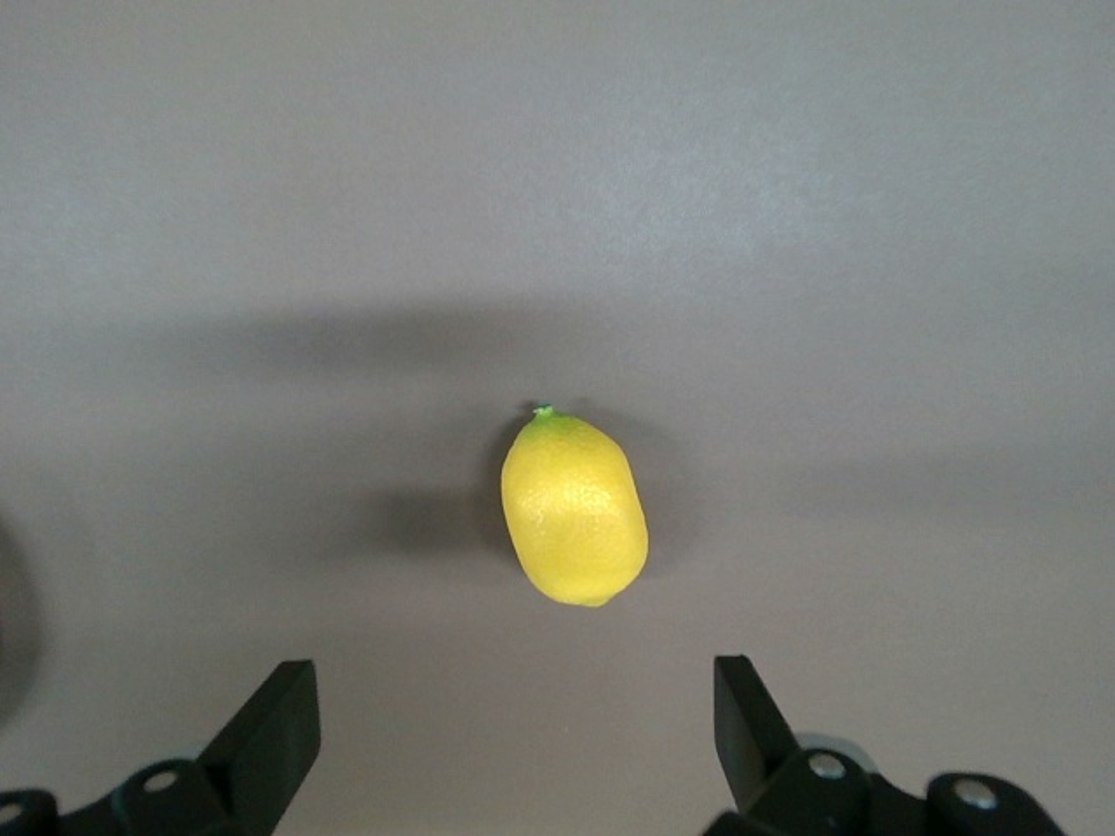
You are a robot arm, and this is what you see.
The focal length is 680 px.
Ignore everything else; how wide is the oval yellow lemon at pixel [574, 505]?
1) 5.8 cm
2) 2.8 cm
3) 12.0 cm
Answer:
1
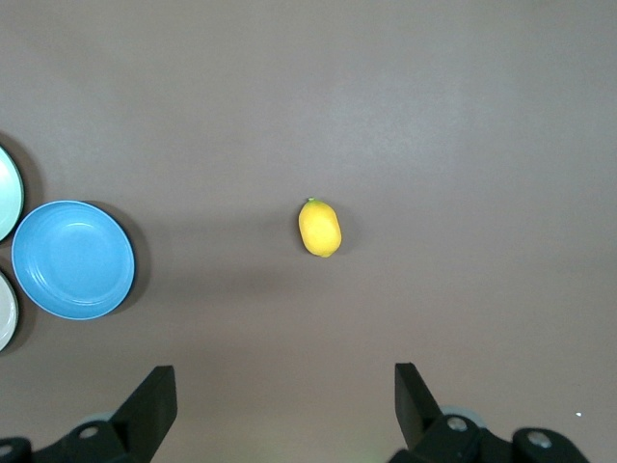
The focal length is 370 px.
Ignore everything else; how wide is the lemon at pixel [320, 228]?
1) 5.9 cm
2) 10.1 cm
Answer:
1
